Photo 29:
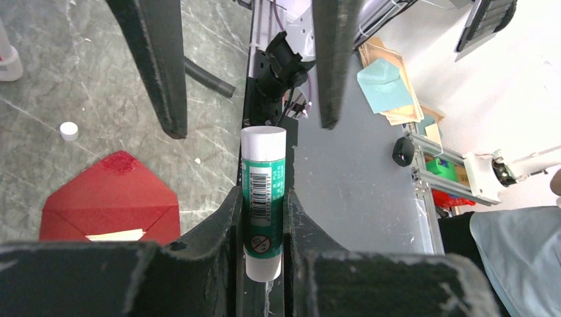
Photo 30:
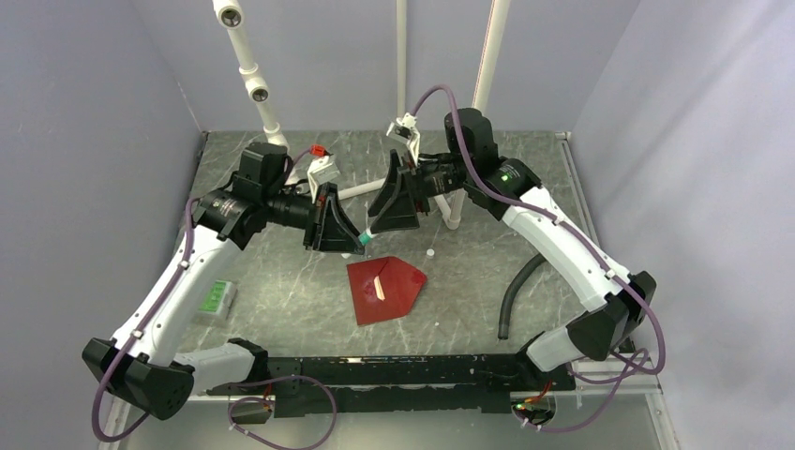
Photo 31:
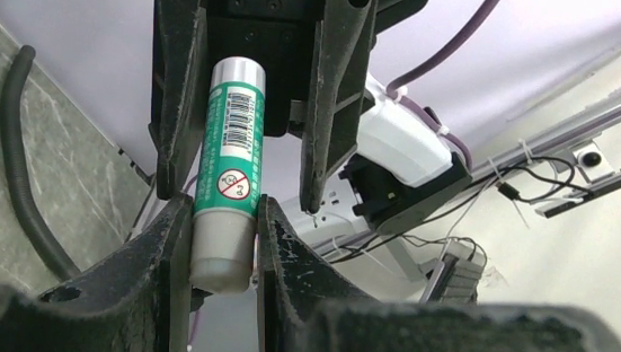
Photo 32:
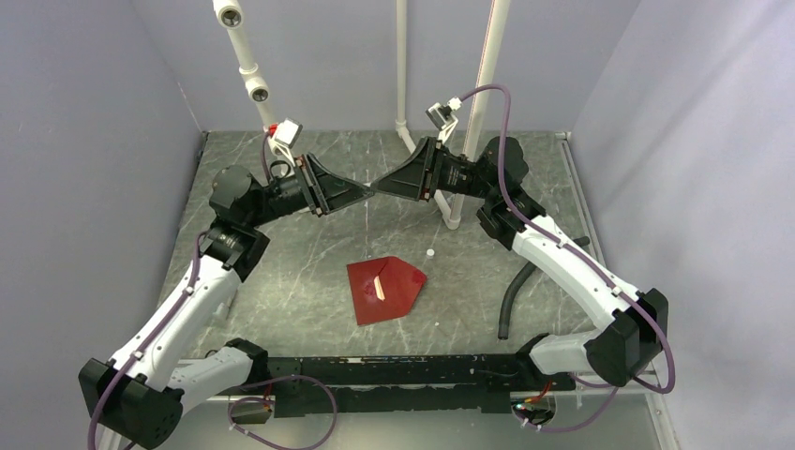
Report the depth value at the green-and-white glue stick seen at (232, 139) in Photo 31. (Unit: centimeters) 14 centimeters.
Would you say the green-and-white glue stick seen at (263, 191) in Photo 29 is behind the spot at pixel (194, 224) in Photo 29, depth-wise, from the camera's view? Nope.
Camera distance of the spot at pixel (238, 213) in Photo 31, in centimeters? 13 centimeters.
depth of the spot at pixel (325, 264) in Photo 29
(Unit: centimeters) 3 centimeters.
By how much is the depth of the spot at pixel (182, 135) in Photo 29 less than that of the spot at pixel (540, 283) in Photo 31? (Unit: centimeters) 121 centimeters.
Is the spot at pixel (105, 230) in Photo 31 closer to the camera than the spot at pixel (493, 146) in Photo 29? Yep.
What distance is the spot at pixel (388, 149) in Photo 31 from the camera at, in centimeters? 45 centimeters.
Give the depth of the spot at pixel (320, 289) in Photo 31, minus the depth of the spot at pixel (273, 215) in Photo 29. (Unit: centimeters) -2 centimeters.
